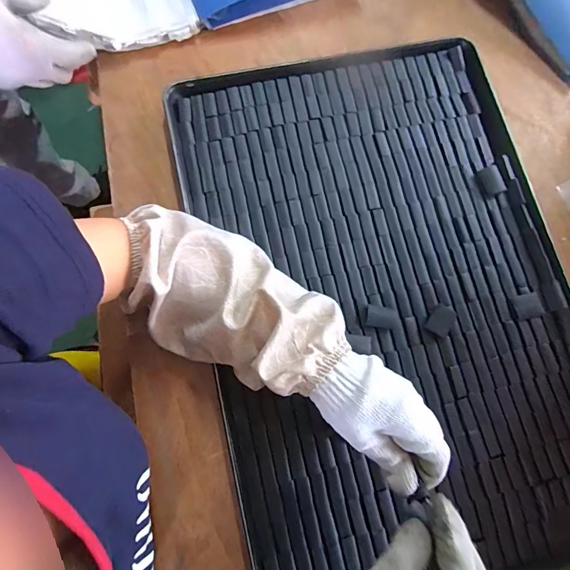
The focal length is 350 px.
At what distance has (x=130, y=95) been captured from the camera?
1.426ft

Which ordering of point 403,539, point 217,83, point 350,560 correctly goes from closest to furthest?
point 403,539 < point 350,560 < point 217,83

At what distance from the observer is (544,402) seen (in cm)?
36.7

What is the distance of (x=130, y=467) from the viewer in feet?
0.855

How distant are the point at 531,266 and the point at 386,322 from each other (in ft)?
0.596

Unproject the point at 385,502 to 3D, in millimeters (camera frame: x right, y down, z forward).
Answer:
(96, 207, 332)

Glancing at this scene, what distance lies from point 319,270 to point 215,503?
0.259 m

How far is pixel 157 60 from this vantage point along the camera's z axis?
447mm

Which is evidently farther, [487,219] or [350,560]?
[487,219]

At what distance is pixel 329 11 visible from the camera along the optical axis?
474mm

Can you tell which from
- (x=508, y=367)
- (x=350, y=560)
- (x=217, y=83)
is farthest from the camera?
(x=217, y=83)

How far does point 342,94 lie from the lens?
427 mm

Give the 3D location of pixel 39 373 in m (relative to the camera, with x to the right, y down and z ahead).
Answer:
(-0.149, 0.054, 0.212)

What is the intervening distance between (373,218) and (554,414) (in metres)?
0.279

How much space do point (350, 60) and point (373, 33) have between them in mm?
80

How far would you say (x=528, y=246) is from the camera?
39.9 cm

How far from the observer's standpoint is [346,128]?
420 mm

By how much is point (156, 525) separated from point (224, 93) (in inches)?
18.80

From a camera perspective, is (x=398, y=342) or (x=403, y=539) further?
(x=398, y=342)

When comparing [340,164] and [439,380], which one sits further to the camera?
[340,164]

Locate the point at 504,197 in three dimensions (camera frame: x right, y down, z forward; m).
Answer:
(0.257, -0.102, 0.408)

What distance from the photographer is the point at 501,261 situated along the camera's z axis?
15.63 inches

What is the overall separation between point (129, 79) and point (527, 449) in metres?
0.622
